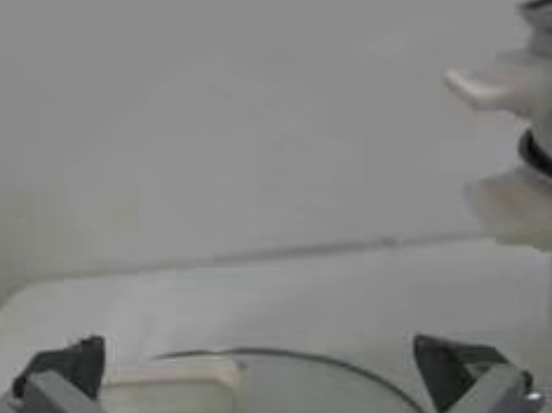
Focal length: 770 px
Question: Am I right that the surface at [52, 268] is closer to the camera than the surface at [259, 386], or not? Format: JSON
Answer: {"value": false}

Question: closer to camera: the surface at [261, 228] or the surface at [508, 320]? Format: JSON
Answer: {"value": "surface at [508, 320]"}

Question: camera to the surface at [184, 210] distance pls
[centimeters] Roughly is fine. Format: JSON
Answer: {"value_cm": 72}

